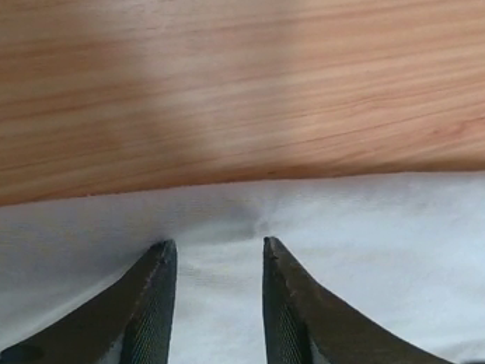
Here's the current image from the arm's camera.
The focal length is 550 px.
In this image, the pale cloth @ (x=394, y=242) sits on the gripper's right.
